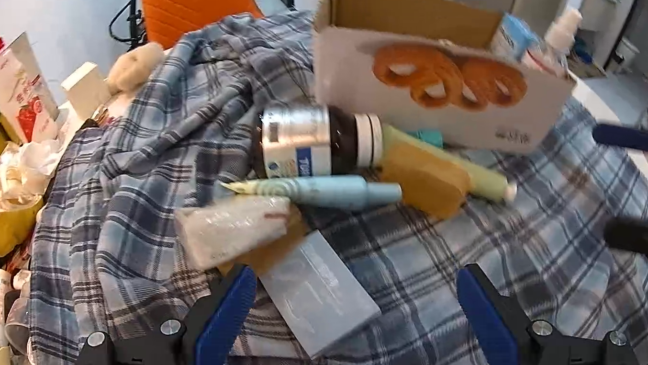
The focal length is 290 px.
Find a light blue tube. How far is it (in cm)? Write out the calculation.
Location: (328, 191)
Edges: (235, 193), (402, 193)
Apparent size = 402 - 235 = 167 px
Real size: about 10.4 cm
Depth = focal length * real size / apparent size = 290 * 10.4 / 167 = 18.1 cm
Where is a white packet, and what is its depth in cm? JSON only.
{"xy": [232, 227], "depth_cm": 12.7}
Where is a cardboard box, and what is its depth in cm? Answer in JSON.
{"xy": [433, 88], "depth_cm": 20.6}
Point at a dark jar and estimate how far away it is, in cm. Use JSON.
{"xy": [318, 146], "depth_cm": 18.4}
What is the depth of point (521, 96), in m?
0.200
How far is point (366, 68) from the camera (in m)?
0.199
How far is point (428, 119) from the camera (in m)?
0.229
